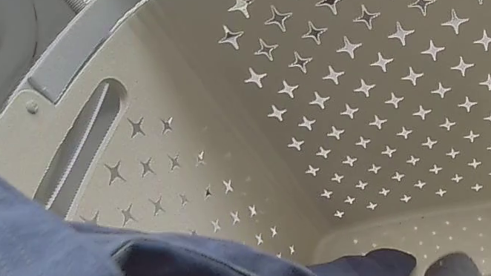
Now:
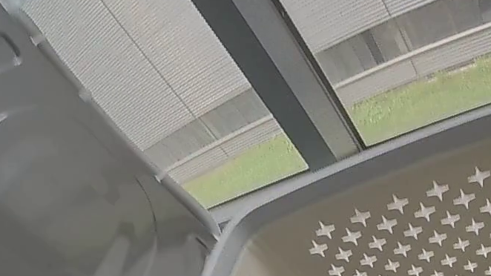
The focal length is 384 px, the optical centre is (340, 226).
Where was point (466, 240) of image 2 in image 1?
[439, 42]
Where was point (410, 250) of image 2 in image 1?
[360, 49]
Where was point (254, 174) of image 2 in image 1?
hidden
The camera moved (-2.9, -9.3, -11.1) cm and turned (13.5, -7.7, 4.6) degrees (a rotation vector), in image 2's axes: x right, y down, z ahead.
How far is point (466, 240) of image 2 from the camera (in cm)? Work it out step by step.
Match in image 1: (439, 42)
Lens distortion: too large to triangulate
Depth by eye ≈ 38.8 cm
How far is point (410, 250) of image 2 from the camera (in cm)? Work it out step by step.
Match in image 1: (360, 49)
Lens distortion: too large to triangulate
Depth by eye ≈ 40.4 cm
